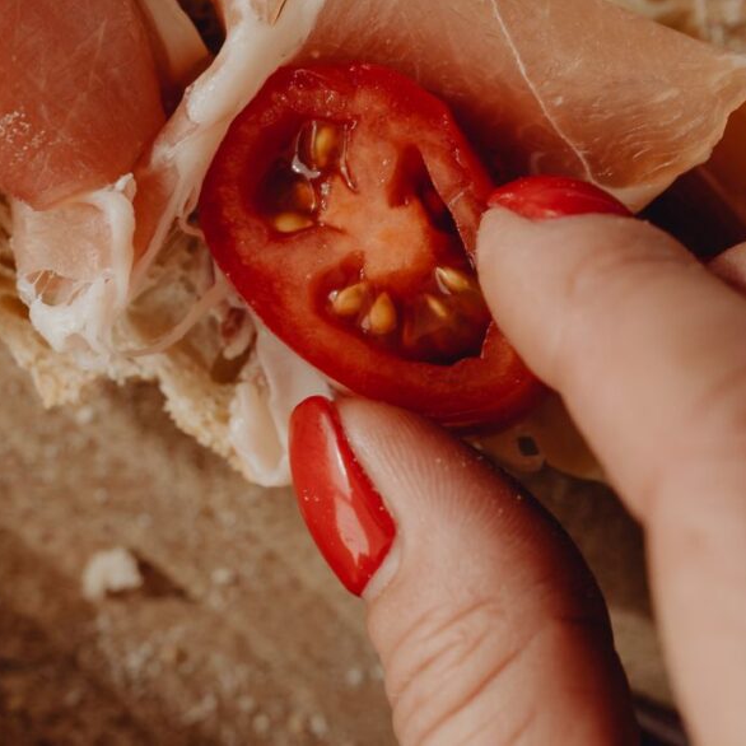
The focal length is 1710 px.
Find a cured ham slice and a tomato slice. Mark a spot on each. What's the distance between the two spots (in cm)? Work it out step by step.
Cured ham slice: pixel (498, 87), depth ≈ 19.3 cm
Tomato slice: pixel (363, 242), depth ≈ 18.6 cm
Gap in the image plane ≈ 2.3 cm
Depth gap = 19.3 - 18.6 = 0.7 cm
Total distance = sqrt(gap in the image plane^2 + depth gap^2) = sqrt(2.3^2 + 0.7^2) = 2.4 cm
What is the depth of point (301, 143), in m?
0.190
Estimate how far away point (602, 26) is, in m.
0.192
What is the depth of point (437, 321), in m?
0.188
